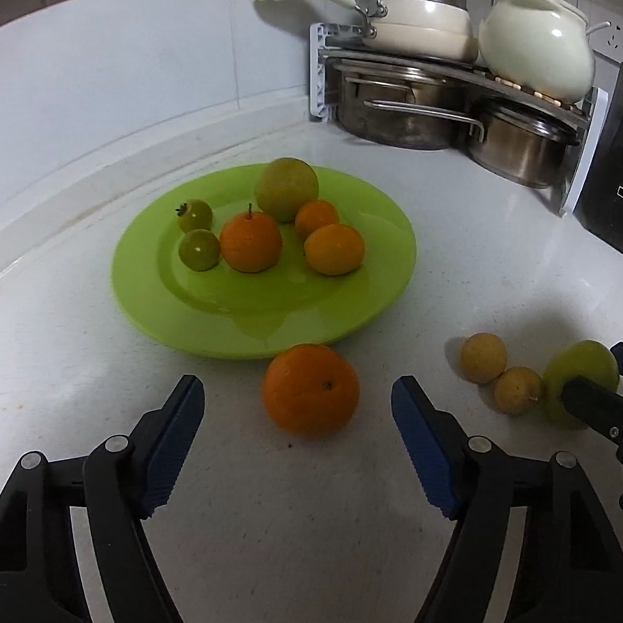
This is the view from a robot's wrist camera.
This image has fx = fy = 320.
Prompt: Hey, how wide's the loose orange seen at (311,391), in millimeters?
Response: 41 mm.

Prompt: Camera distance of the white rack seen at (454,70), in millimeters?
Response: 274 mm.

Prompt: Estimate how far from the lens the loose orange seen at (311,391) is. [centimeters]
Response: 12.3 cm.

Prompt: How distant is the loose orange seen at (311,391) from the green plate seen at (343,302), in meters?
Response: 0.071 m.

